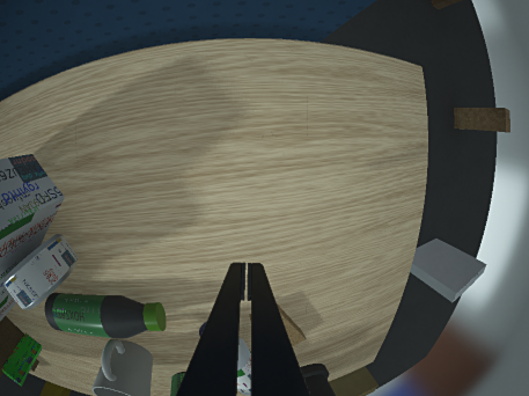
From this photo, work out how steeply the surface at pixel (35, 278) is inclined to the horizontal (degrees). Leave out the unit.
44

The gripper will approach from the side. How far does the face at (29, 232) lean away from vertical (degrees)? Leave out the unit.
0

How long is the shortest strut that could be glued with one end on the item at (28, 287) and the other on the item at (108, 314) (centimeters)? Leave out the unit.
1.7

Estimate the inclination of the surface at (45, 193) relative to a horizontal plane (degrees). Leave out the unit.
90

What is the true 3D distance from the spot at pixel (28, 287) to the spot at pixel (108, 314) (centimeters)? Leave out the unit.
8.1

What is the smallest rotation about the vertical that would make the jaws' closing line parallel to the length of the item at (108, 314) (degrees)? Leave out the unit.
8

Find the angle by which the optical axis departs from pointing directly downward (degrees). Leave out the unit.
21

